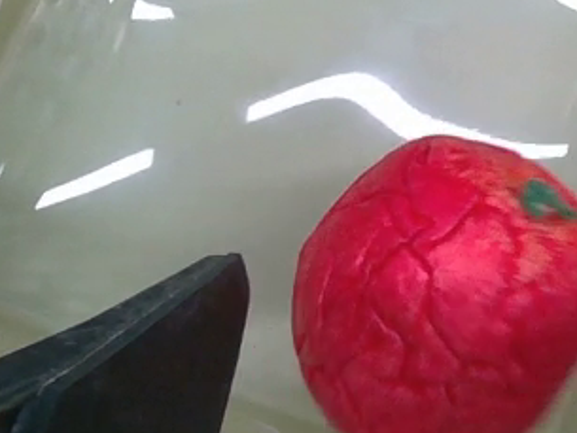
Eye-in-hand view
### What distance is there between point (180, 48) and point (17, 377), in cm? No need to be exact.
16 cm

### Please tell me the depth of point (16, 362) as seen from the camera. (in cm) No need to be exact.
11 cm

### Please report the distance between the lens and point (411, 103). (in cm) No need to be exact.
25 cm

### What's the as-the-crow-flies distance from point (16, 362) to point (280, 165), in cm? No need to be exact.
15 cm

### How far do you reckon point (288, 82) is from point (411, 103), in cm? No need to be exact.
4 cm

### Depth estimate for point (184, 216), please. (in cm) No need to be exact.
25 cm

### i need the depth for point (280, 165)
(in cm) No need to be exact.
25 cm

### How far is point (180, 48) from me, looking through this camera, in cm? No need to be exact.
25 cm

